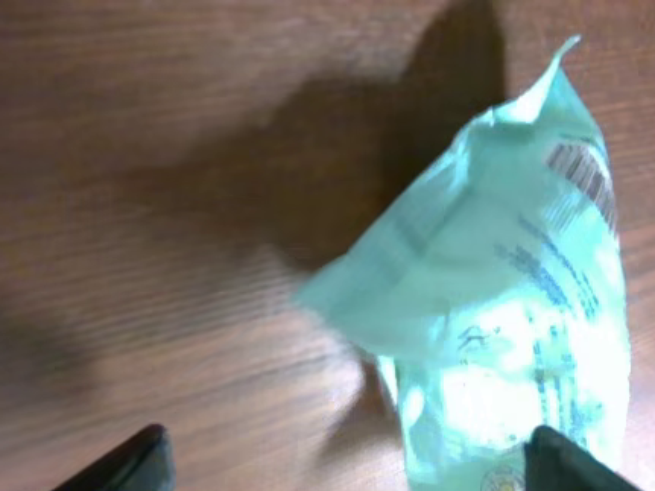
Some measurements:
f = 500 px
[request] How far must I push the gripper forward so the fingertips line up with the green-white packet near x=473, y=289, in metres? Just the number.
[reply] 0.015
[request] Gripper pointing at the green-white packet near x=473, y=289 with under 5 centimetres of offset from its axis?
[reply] yes
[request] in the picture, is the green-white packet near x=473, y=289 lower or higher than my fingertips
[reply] higher
